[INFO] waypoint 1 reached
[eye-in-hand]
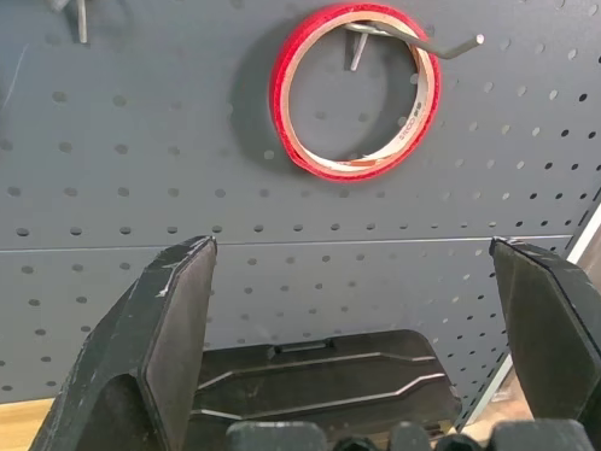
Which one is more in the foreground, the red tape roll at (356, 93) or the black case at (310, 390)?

the red tape roll

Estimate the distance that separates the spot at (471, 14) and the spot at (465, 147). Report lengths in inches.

3.1 inches

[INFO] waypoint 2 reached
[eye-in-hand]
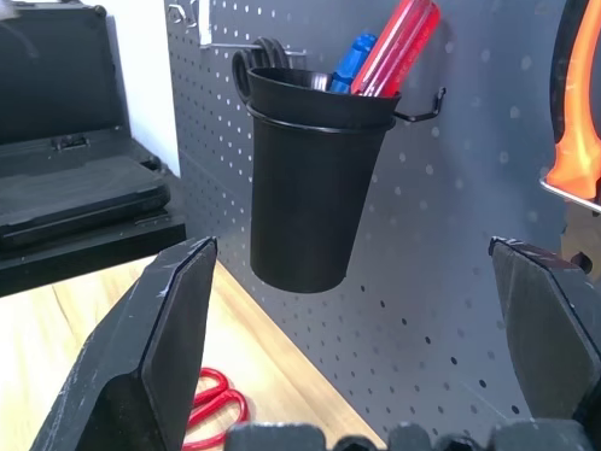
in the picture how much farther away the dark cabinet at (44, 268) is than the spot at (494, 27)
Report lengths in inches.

24.5 inches

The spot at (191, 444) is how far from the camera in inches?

15.9 inches

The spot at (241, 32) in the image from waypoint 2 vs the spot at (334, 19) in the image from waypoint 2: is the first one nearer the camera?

no

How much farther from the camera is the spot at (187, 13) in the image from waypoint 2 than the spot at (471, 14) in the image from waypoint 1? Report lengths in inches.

12.3 inches

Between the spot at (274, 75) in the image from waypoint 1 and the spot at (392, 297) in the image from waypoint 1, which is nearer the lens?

the spot at (274, 75) in the image from waypoint 1

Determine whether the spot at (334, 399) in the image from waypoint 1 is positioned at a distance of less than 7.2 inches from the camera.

no

